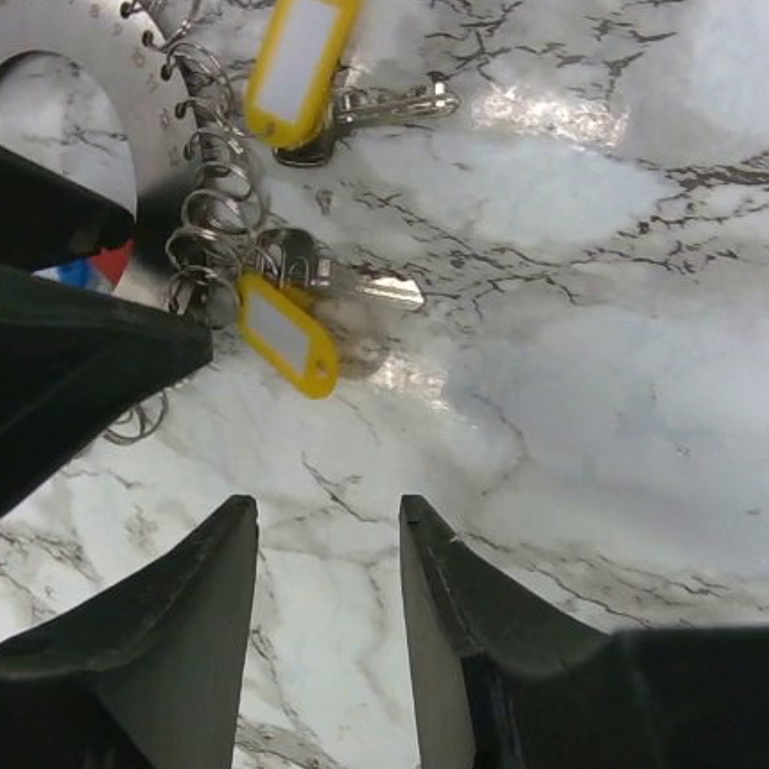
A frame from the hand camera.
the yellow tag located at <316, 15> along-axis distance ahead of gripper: 11.2 cm.
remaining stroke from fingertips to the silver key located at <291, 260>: 8.3 cm.
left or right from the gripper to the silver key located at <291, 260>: Left.
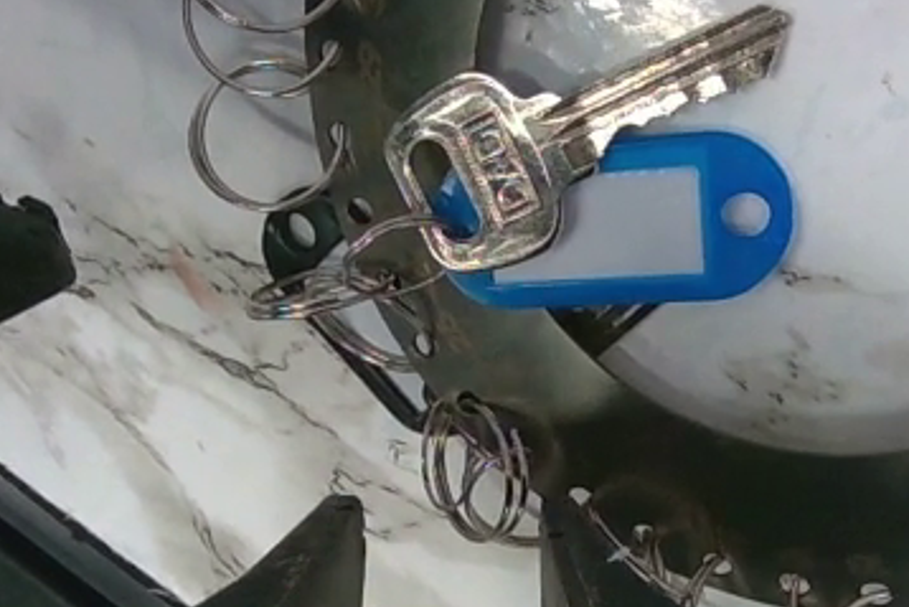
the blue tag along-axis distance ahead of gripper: 2.0 cm.
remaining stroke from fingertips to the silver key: 2.6 cm.
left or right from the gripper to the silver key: Right.
